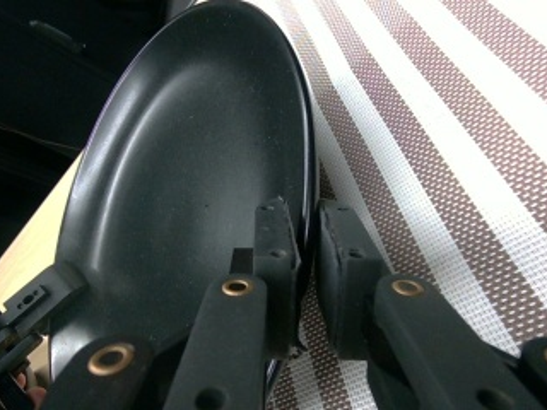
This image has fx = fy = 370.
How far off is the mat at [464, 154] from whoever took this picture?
5 in from the camera.
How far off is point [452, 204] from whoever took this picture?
5 in from the camera.
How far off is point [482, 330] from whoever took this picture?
4 in from the camera.
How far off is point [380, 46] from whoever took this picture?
7 in from the camera.
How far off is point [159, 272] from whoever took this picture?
8 in from the camera.
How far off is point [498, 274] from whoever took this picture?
4 in from the camera.
